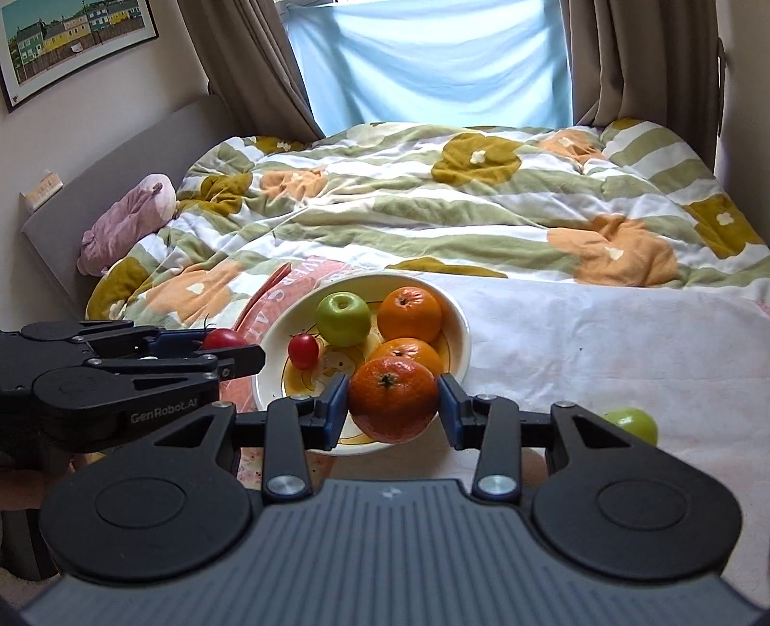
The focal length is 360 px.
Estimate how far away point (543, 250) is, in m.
0.641
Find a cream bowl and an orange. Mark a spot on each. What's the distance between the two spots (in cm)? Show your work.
Cream bowl: at (461, 332), depth ~ 30.1 cm
Orange: at (391, 400), depth ~ 11.5 cm
Offset across the image ~ 6.1 cm
Depth offset = 30.1 - 11.5 = 18.6 cm
Distance = sqrt(offset across the image**2 + depth offset**2) = sqrt(6.1**2 + 18.6**2) = 19.6 cm
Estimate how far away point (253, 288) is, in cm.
80.9
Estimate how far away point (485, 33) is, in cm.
109.4
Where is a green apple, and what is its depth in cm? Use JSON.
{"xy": [343, 318], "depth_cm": 32.1}
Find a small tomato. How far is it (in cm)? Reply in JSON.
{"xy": [302, 351], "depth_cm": 33.2}
